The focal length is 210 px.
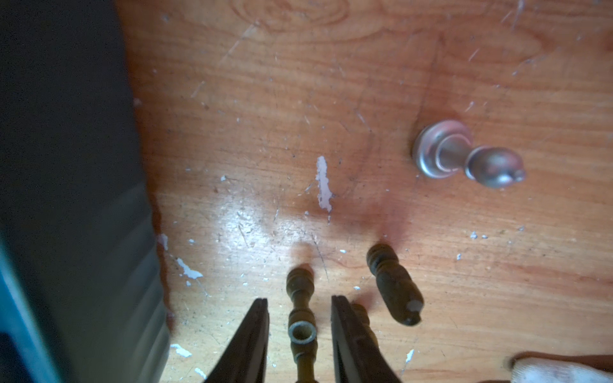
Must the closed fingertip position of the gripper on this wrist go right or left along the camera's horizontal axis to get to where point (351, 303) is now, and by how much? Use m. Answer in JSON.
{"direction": "right", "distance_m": 0.032}

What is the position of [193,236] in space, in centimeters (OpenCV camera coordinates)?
(-5.8, 2.6, 11.7)

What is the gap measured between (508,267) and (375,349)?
125 mm

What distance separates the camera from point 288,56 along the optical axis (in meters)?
0.090

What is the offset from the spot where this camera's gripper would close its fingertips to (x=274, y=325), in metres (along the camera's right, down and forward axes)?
(-0.017, 0.035, 0.046)

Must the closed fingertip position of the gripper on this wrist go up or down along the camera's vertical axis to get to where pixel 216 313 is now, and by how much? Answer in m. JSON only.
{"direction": "down", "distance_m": 0.024}

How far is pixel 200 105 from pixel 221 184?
0.035 metres

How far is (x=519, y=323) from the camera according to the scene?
0.148 metres

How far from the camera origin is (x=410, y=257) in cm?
12.6

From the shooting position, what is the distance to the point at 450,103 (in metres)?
0.098

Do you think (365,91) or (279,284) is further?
(279,284)

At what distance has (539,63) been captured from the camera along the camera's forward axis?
0.094 meters

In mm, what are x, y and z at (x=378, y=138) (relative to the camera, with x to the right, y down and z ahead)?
(37, -22, 102)

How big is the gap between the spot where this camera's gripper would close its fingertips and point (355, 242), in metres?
0.046

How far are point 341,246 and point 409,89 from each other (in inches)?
3.18

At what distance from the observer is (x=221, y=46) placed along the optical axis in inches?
3.45

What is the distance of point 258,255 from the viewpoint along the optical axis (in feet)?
0.400

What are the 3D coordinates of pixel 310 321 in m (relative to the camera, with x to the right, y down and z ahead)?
(0.005, 0.059, 0.101)

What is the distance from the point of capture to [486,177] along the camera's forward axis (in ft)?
0.237

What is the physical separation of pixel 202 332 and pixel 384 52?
18.1 cm

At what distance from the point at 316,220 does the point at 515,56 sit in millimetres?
111

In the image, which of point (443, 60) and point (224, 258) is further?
point (224, 258)

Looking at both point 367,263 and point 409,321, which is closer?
point 409,321

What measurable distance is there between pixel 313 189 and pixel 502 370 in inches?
8.04

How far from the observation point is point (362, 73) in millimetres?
93
